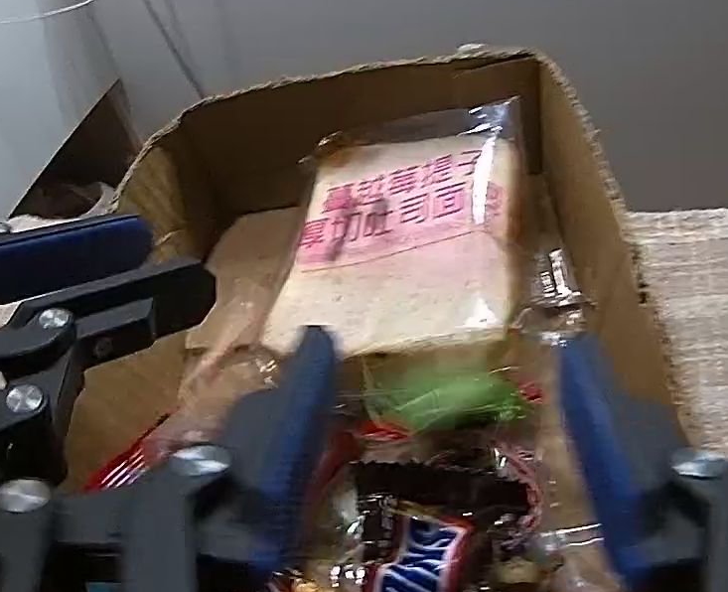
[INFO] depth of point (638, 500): 7.3 cm
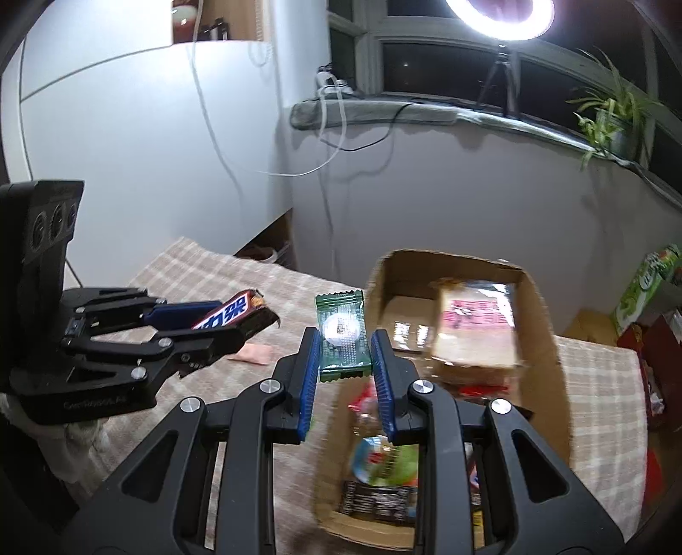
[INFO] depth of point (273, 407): 7.1 cm
